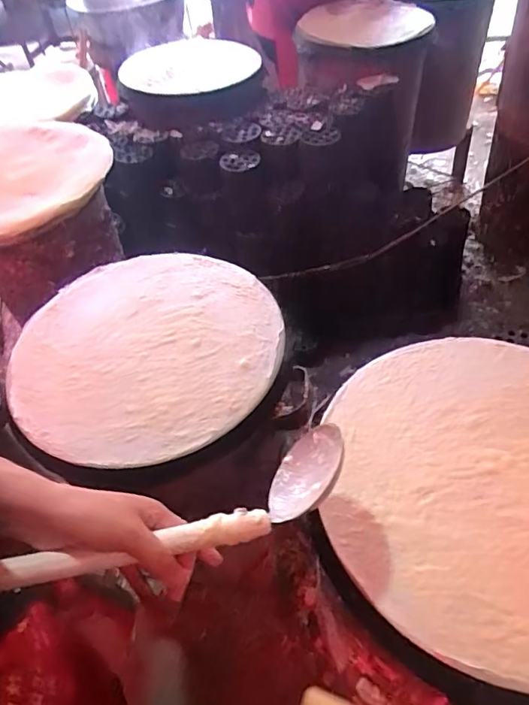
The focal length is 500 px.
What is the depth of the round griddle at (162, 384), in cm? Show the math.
Edge pixels: (6, 368), (280, 368)
Actual span ≈ 38.3 cm
Span in the image = 280 − 6 = 274 px
Depth = focal length × actual span / span in the image = 500 × 38.3 / 274 = 69.9 cm
